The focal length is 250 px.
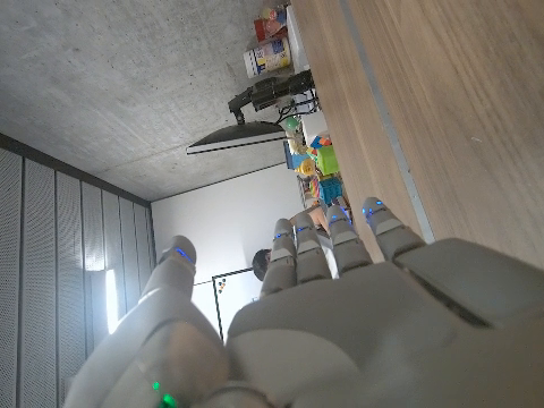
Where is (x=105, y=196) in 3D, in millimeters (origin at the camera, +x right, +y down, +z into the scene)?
(-1374, -56, 1928)

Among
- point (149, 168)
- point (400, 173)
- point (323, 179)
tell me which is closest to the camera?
point (400, 173)

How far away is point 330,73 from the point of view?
487mm

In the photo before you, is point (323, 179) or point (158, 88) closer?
point (323, 179)

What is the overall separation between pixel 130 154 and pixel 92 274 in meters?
0.822

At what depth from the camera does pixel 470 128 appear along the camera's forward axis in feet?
0.618

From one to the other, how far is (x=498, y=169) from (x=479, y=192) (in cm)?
2.2

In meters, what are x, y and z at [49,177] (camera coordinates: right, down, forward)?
(-1.435, -0.158, 1.467)

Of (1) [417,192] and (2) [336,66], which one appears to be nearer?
(1) [417,192]

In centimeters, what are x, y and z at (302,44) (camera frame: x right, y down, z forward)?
(7.5, -39.5, 71.5)

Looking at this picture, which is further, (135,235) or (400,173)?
(135,235)

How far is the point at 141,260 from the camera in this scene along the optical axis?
2.154 m

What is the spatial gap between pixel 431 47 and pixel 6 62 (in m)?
1.476

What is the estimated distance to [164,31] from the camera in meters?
1.040

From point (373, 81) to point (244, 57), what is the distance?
1076mm

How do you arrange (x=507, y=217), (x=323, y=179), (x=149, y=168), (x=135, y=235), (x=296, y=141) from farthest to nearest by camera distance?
1. (x=135, y=235)
2. (x=149, y=168)
3. (x=296, y=141)
4. (x=323, y=179)
5. (x=507, y=217)

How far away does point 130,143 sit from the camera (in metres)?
1.606

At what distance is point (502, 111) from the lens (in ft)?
0.533

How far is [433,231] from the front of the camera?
0.857ft

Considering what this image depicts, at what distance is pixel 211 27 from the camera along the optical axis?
1.091 metres

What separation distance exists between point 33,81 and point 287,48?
1.160 metres

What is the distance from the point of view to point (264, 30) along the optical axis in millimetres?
1103

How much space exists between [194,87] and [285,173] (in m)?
1.279
